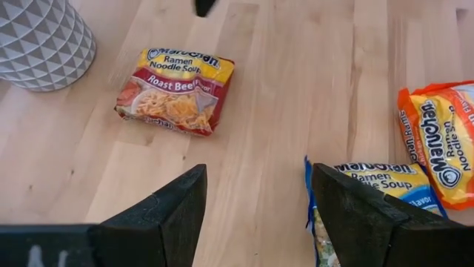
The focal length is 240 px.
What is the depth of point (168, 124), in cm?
28.6
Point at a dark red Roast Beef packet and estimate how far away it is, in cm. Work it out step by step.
Location: (175, 90)
Endpoints: (130, 77), (224, 100)
Apparent size = √((224 - 130)² + (100 - 77)²) = 97 px
True size ≈ 11.6 cm
Depth = focal length × true size / apparent size = 240 × 11.6 / 97 = 28.7 cm
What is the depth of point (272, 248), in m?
0.250
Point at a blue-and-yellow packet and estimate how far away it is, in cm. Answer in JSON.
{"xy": [406, 182], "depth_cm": 22.9}
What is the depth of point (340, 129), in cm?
29.1
